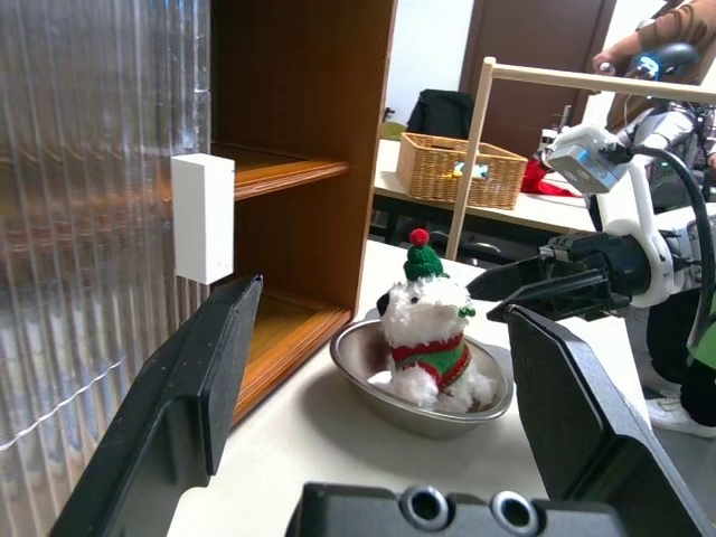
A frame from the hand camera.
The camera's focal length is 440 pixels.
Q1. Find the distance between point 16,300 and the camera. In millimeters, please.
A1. 159 mm.

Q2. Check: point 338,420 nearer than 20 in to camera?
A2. Yep

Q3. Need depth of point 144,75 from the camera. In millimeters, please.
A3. Around 182 mm.

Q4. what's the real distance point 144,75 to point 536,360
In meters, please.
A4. Around 0.185 m.

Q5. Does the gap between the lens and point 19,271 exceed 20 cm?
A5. Nope

